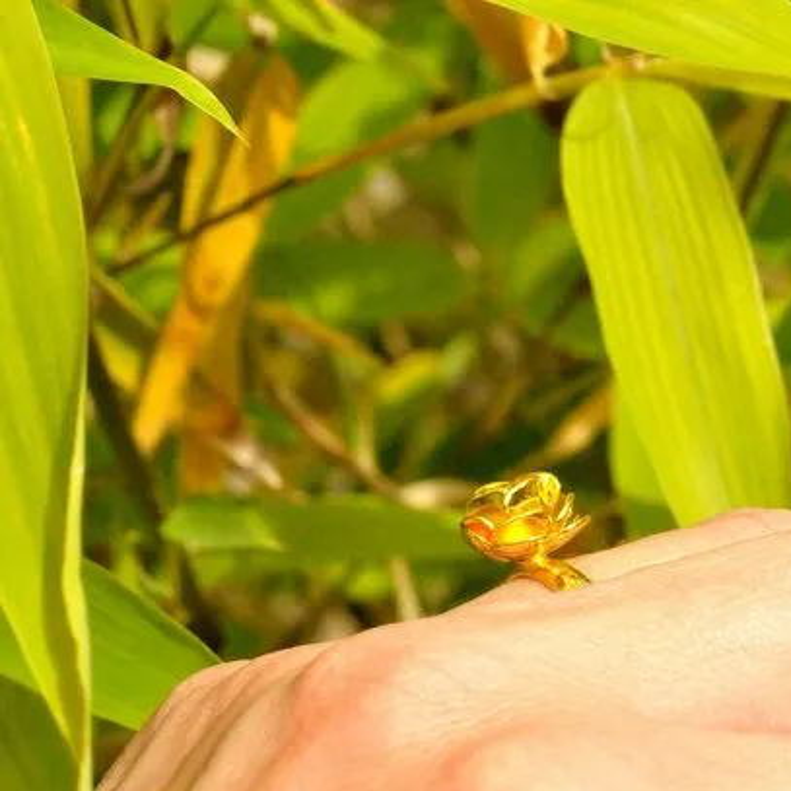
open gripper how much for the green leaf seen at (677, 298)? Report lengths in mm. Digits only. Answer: 23
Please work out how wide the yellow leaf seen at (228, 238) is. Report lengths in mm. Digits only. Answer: 12
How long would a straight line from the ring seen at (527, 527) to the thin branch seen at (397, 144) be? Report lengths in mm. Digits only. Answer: 77
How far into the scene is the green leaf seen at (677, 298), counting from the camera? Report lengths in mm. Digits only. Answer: 416
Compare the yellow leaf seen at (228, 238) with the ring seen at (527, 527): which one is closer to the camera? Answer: ring
